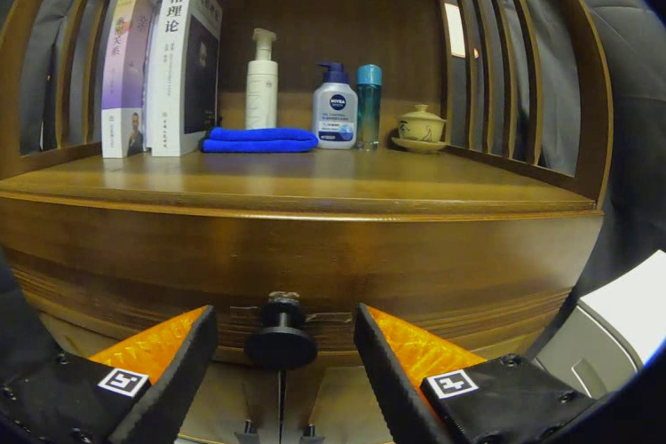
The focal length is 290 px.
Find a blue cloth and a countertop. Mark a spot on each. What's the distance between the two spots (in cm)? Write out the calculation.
Blue cloth: at (258, 136), depth ≈ 33.0 cm
Countertop: at (305, 178), depth ≈ 19.4 cm
Gap in the image plane ≈ 8.3 cm
Depth gap = 33.0 - 19.4 = 13.6 cm
Distance = √(gap in the image plane² + depth gap²) = √(8.3² + 13.6²) = 15.9 cm
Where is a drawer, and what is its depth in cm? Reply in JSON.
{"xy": [287, 265], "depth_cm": 15.2}
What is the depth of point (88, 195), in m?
0.150
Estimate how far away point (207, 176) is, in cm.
19.3
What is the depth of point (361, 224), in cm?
14.5
